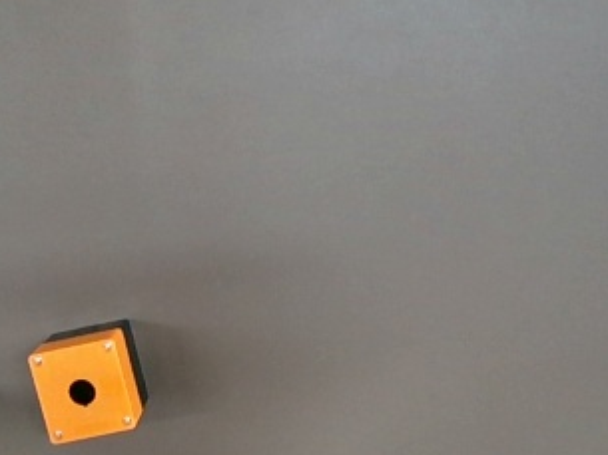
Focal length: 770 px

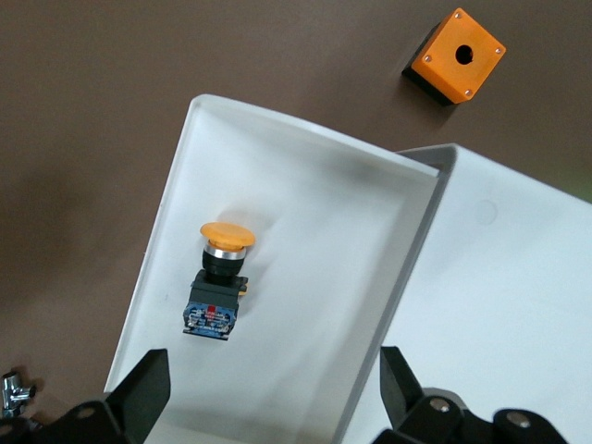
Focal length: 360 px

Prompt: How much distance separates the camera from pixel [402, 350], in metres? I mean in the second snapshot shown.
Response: It's about 0.216 metres away.

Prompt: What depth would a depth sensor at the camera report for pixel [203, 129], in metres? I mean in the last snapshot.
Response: Roughly 0.255 metres.

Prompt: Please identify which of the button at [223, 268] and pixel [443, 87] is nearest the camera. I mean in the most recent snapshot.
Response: The nearer one is the button at [223, 268].

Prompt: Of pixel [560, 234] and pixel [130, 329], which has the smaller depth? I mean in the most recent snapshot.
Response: Pixel [560, 234] is closer to the camera.

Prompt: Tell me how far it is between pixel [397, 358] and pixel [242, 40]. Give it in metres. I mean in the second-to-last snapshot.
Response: About 0.306 metres.

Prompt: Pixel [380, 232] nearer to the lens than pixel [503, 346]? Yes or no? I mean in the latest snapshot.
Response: No.

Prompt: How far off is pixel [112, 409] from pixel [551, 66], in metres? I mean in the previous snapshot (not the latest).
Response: Roughly 0.459 metres.

